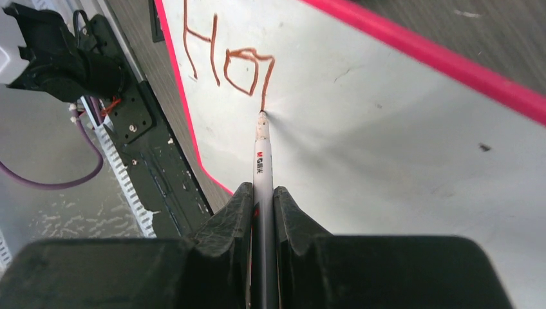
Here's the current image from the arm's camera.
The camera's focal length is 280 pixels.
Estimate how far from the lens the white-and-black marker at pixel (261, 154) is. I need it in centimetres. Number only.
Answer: 15.0
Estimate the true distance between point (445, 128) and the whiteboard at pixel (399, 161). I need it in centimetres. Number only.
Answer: 3.3
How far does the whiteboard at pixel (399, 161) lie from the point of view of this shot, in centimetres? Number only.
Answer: 14.1
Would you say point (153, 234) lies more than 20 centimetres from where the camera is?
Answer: yes
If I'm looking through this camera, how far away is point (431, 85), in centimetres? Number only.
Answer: 10.2
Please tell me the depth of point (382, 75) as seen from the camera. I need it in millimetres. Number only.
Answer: 111
